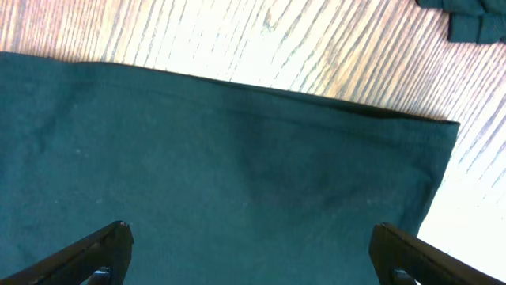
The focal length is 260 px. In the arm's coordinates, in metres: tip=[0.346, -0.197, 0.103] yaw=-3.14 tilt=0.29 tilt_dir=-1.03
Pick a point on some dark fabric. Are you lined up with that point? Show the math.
Dark fabric: at (251, 175)
Spot straight below the gripper: (272, 161)
Offset right in the picture ~ -0.017 m
Offset up in the picture ~ -0.012 m
Picture right, in the arm's axes = (cos(yaw), sin(yaw)) = (cos(-3.14), sin(-3.14)) = (-1.000, -0.002)
Picture up, in the arm's axes = (-sin(yaw), cos(yaw)) = (0.002, -1.000)
Move = offset right * picture right + offset up * picture up = -0.017 * (-1.000, -0.002) + (-0.012) * (0.002, -1.000) = (0.017, 0.012) m
Target = tip + move = (0.346, -0.197) + (0.017, 0.012) = (0.363, -0.185) m
Distance to move = sqrt(0.017**2 + 0.012**2) = 0.021 m
Lined up (within 0.02 m)? 0.021 >= 0.02, so no
